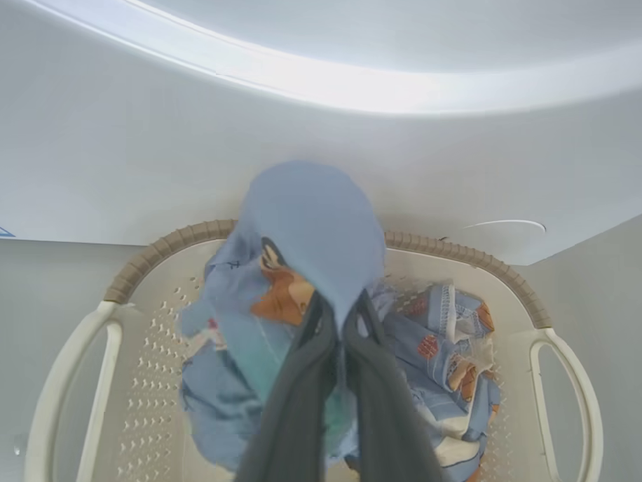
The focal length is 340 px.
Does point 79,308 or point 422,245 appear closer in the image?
point 422,245

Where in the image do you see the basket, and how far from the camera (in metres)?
(64, 384), 0.161 metres

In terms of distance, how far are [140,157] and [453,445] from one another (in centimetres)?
27.5

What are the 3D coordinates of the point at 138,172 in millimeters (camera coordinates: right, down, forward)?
(-108, -40, 215)

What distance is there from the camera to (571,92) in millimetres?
157

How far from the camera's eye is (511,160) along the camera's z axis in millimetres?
202

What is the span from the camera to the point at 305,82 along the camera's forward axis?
163mm

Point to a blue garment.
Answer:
(315,223)

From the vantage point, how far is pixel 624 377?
0.388m

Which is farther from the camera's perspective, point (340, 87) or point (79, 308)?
point (79, 308)

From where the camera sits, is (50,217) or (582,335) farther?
(582,335)

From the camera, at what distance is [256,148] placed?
19.4 cm

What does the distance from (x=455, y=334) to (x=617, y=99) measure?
0.180 m

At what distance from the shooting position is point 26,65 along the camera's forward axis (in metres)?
0.147

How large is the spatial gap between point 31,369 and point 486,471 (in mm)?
377

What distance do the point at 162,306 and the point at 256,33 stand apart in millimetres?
171

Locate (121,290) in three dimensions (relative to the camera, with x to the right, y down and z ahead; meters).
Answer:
(-0.109, 0.028, 0.196)

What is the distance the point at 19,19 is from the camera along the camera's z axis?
13.0 centimetres

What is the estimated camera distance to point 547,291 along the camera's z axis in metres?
0.416
